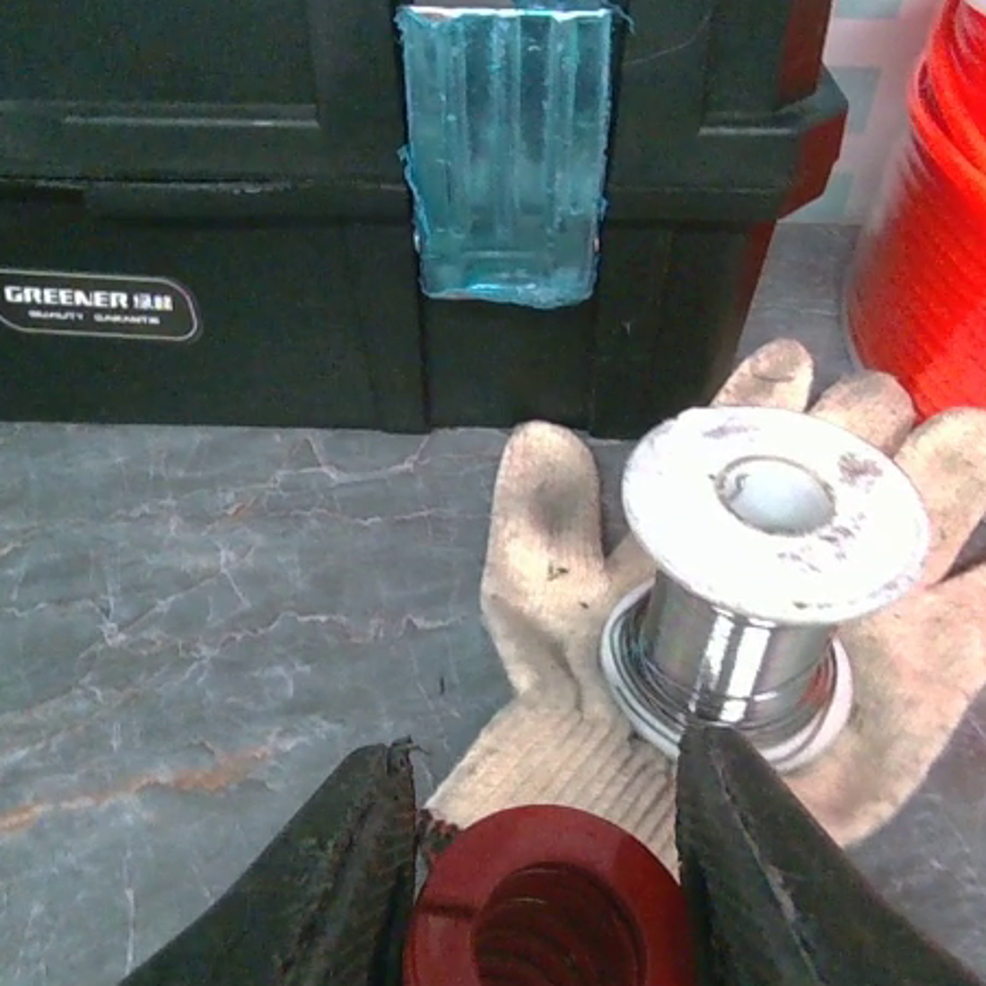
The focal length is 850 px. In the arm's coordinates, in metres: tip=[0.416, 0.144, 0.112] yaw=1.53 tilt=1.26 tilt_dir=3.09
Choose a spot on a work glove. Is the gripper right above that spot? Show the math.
Work glove: at (560, 746)
Going straight down, the gripper lands at: (526, 783)
Gap right in the image ≈ 0.009 m
Gap up in the image ≈ 0.049 m
Image right, in the arm's axes = (cos(yaw), sin(yaw)) = (cos(1.53), sin(1.53)) = (0.041, 0.999)
Image up, in the arm's axes = (-sin(yaw), cos(yaw)) = (-0.999, 0.041)
Move = gap right × image right + gap up × image up = 0.009 × (0.041, 0.999) + 0.049 × (-0.999, 0.041) = (-0.049, 0.011) m
Goal = tip + move = (0.416, 0.144) + (-0.049, 0.011) = (0.367, 0.155) m
Length of the move = √((-0.049)² + 0.011²) = 0.050 m
Lined up (within 0.02 m)? 0.050 ≥ 0.02, so no
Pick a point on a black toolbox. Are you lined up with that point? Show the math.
Black toolbox: at (158, 145)
Going straight down, the gripper lands at: (526, 783)
Gap right in the image ≈ -0.087 m
Gap up in the image ≈ 0.152 m
Image right, in the arm's axes = (cos(yaw), sin(yaw)) = (cos(1.53), sin(1.53)) = (0.041, 0.999)
Image up, in the arm's axes = (-sin(yaw), cos(yaw)) = (-0.999, 0.041)
Move = gap right × image right + gap up × image up = -0.087 × (0.041, 0.999) + 0.152 × (-0.999, 0.041) = (-0.155, -0.081) m
Goal = tip + move = (0.416, 0.144) + (-0.155, -0.081) = (0.261, 0.063) m
Length of the move = √((-0.155)² + (-0.081)²) = 0.175 m
Lined up (within 0.02 m)? 0.175 ≥ 0.02, so no
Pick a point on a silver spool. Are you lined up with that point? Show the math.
Silver spool: at (779, 527)
Going straight down, the gripper lands at: (526, 783)
Gap right in the image ≈ 0.052 m
Gap up in the image ≈ 0.074 m
Image right, in the arm's axes = (cos(yaw), sin(yaw)) = (cos(1.53), sin(1.53)) = (0.041, 0.999)
Image up, in the arm's axes = (-sin(yaw), cos(yaw)) = (-0.999, 0.041)
Move = gap right × image right + gap up × image up = 0.052 × (0.041, 0.999) + 0.074 × (-0.999, 0.041) = (-0.072, 0.055) m
Goal = tip + move = (0.416, 0.144) + (-0.072, 0.055) = (0.344, 0.199) m
Length of the move = √((-0.072)² + 0.055²) = 0.091 m
Lined up (within 0.02 m)? 0.091 ≥ 0.02, so no
